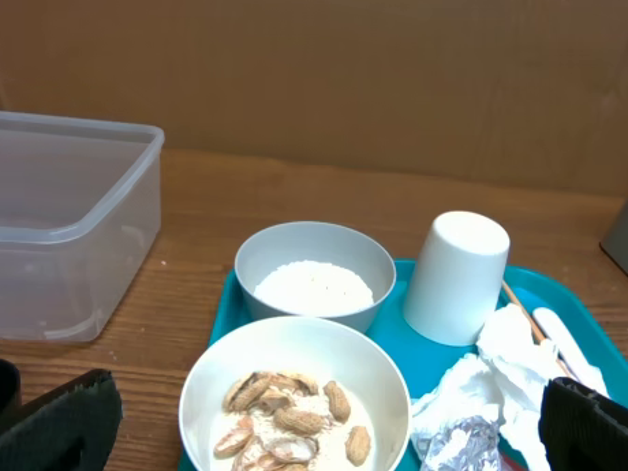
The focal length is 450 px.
[request] How far does point [152, 247] lie from the point of view of this shot? Tell me briefly.
[reply] 0.413 m, roughly.
[request] What's the z-distance of point [382, 55] from the camera? Tell me briefly.
[reply] Roughly 0.537 m from the viewpoint.
[request] Depth order question: does point [206, 452] come after point [294, 174] going away from the camera? Yes or no?
[reply] no
[request] Estimate depth: point [604, 97]. Tell me briefly.
[reply] Looks like 0.542 m.
[request] Which has the lower depth value, point [150, 82] or point [568, 374]? Answer in a sentence.
[reply] Pretty sure it's point [568, 374].
